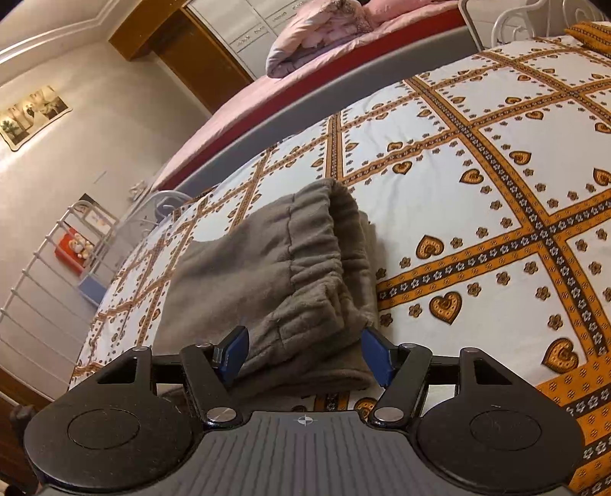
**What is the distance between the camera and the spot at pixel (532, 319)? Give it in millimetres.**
145 mm

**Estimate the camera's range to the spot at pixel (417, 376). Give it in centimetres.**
7.3 cm

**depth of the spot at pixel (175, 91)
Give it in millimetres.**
3573 mm

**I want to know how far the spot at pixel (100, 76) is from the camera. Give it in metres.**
2.366 m

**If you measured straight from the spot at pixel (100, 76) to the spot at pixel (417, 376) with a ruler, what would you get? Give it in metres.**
4.324 m

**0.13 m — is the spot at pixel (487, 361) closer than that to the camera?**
yes

